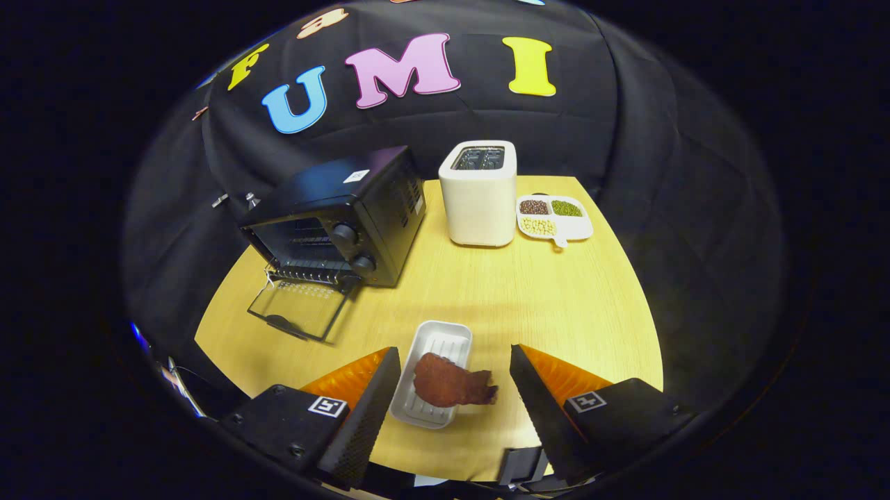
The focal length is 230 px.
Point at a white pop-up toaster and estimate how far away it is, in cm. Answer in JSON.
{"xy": [480, 197], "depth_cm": 33.5}
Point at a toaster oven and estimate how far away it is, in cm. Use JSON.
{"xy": [334, 221], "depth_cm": 27.0}
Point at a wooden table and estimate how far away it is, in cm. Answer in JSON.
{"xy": [557, 298], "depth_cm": 30.4}
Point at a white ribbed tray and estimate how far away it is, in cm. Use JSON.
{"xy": [434, 347], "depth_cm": 26.9}
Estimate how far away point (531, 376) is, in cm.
9.9
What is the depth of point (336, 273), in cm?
36.2
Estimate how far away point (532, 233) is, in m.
0.395
